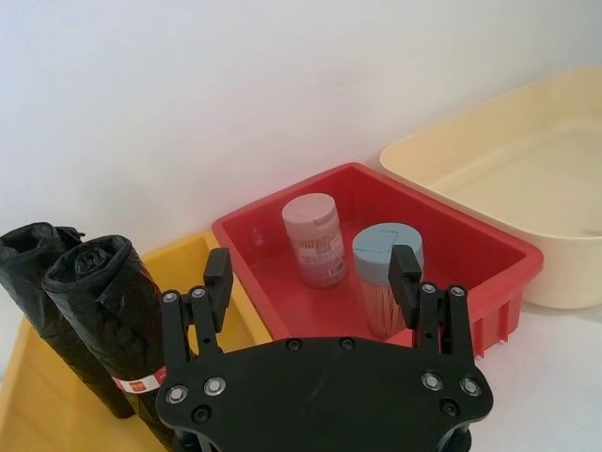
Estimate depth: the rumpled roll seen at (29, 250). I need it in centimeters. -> 23.5 centimeters or so.
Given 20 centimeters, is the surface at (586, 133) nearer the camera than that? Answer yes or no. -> no
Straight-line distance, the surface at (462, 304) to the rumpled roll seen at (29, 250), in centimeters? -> Close to 25.4 centimeters.
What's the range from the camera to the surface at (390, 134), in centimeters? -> It's about 45.5 centimeters away.
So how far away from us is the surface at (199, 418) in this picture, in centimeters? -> I'd say 9.8 centimeters.
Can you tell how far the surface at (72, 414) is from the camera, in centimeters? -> 30.3 centimeters or so.
